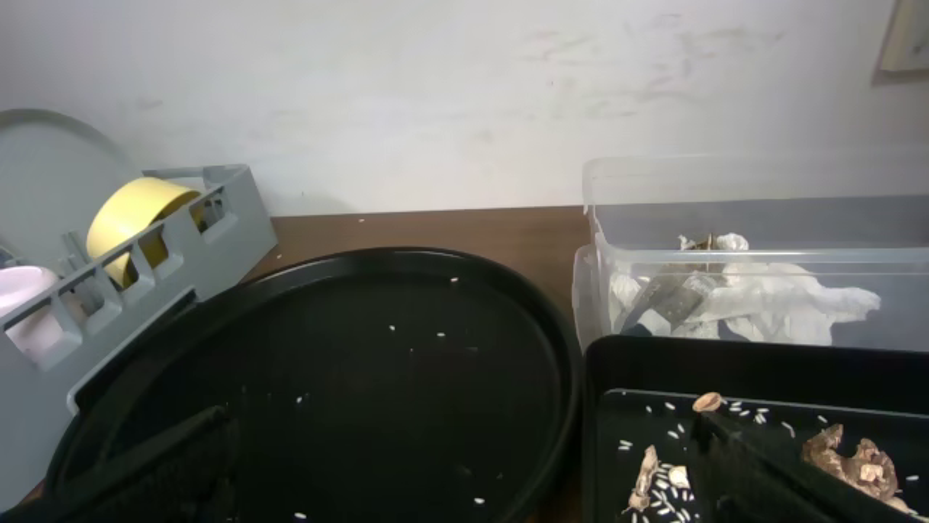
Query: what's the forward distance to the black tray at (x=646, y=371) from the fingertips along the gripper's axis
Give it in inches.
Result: The remaining forward travel before the fingers are even with the black tray at (x=646, y=371) is 7.3 in.
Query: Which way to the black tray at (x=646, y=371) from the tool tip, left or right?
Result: In this image, the black tray at (x=646, y=371) sits on the gripper's right.
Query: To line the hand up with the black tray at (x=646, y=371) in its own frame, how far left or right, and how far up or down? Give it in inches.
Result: To line the gripper up with the black tray at (x=646, y=371) in its own frame, it should move 4.9 in to the right and 5.0 in down.
